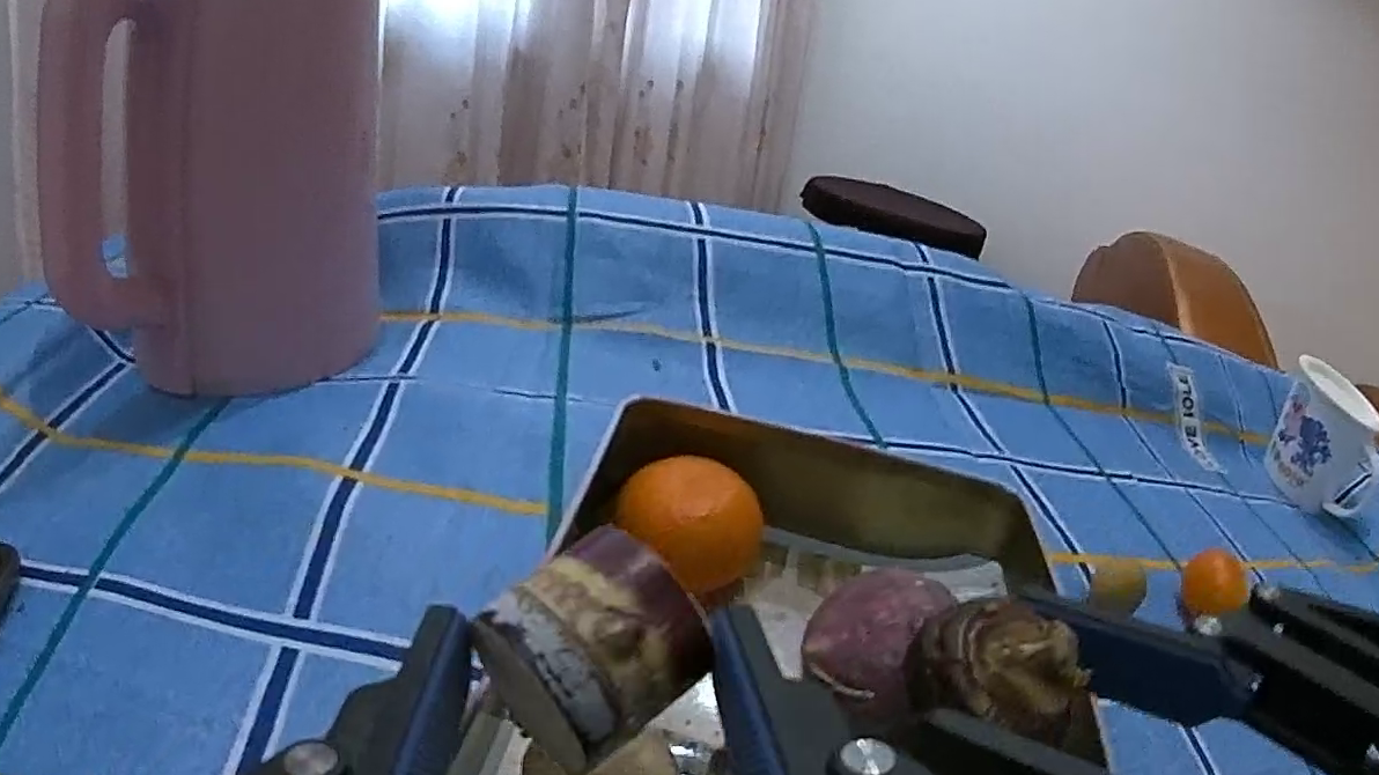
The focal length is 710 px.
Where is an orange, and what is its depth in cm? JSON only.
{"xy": [690, 509], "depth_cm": 21.0}
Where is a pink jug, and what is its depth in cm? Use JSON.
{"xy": [252, 59], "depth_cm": 23.2}
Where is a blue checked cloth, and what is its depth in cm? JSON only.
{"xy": [227, 566], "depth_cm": 20.4}
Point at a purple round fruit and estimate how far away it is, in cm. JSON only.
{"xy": [856, 639], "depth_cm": 16.3}
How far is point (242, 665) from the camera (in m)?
0.17
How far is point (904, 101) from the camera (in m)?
2.14
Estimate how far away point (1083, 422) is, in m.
0.37
